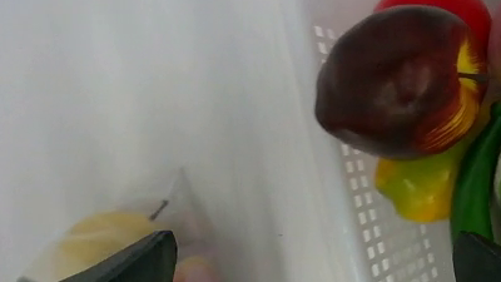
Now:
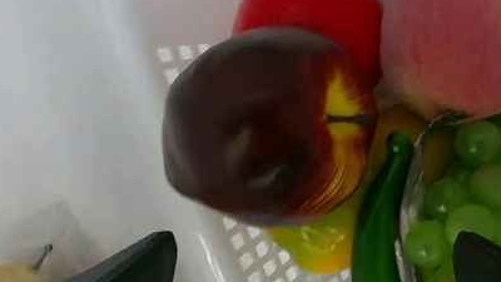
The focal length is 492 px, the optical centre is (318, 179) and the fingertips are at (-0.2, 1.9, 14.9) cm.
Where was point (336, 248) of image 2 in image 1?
[431, 200]
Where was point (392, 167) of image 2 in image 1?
[495, 124]
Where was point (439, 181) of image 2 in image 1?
out of view
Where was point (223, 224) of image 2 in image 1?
[346, 167]
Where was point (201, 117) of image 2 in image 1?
[361, 59]
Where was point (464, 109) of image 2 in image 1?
out of view
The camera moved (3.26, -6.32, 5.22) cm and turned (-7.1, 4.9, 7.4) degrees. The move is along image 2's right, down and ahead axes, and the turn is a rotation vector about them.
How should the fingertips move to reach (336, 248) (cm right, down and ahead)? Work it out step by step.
Same point in image 1: (431, 200)
Lens distortion: small
With the camera's turn undone = (431, 200) rotated by (7.1, -4.9, -7.4) degrees = (386, 127)
Disparity in y = 127 - 248 = -121 px
Pixels from centre = 127 - 179 = -52 px
Depth = (focal length * move down - pixels from centre * move ahead) / disparity = (492 * (-6.32) - (-52) * 5.22) / (-121) = (-3109.44 - (-271.44)) / (-121) = -2838 / (-121) = 23.5 cm
Right of the camera = (x - centre x) * depth / focal length = (336 - 318) * 23.5 / 492 = 0.9 cm
Down from the camera = (y - centre y) * depth / focal length = (248 - 179) * 23.5 / 492 = 3.3 cm
Offset = (right, down, depth) - fingertips = (0.9, 3.3, 23.5) - (-0.2, 1.9, 14.9) = (1.1, 1.4, 8.6) cm
Would closing now pinch that exact spot? no
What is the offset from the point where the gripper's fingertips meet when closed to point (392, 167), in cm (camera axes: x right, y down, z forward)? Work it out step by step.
Same point in image 1: (495, 124)
Lens distortion: small
With the camera's turn undone = (495, 124) rotated by (7.1, -4.9, -7.4) degrees = (440, 44)
Disparity in y = 44 - 167 = -123 px
Pixels from centre = 44 - 179 = -135 px
Depth = (focal length * move down - pixels from centre * move ahead) / disparity = (492 * (-6.32) - (-135) * 5.22) / (-123) = (-3109.44 - (-704.7)) / (-123) = -2404.74 / (-123) = 19.6 cm
Right of the camera = (x - centre x) * depth / focal length = (392 - 318) * 19.6 / 492 = 2.9 cm
Down from the camera = (y - centre y) * depth / focal length = (167 - 179) * 19.6 / 492 = -0.5 cm
Offset = (right, down, depth) - fingertips = (2.9, -0.5, 19.6) - (-0.2, 1.9, 14.9) = (3.1, -2.4, 4.7) cm
Would closing now pinch that exact spot? no
